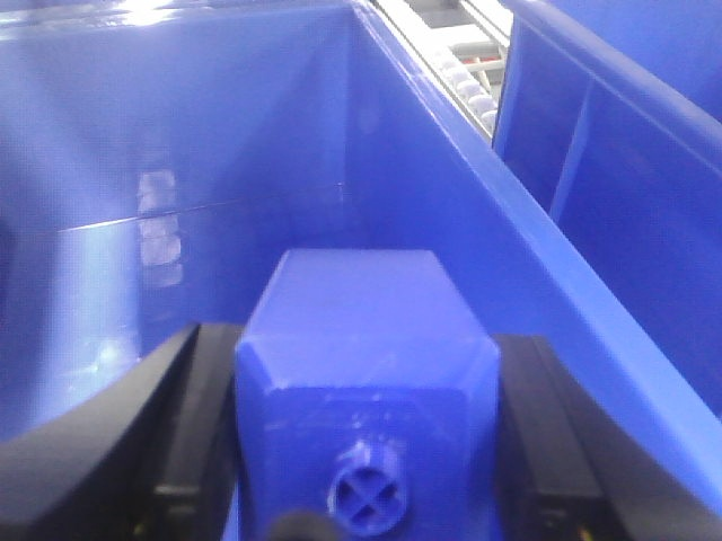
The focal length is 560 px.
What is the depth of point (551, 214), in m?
0.423
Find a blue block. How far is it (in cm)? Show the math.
Location: (369, 363)
Edge pixels: (238, 395), (496, 395)
Apparent span = 496 - 238 = 258 px
Real span ≈ 4.1 cm
Depth = focal length · real span / apparent span = 560 · 4.1 / 258 = 8.9 cm
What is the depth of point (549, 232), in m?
0.245
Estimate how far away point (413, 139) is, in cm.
34.9
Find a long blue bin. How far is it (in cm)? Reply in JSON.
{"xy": [184, 145], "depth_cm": 45.6}
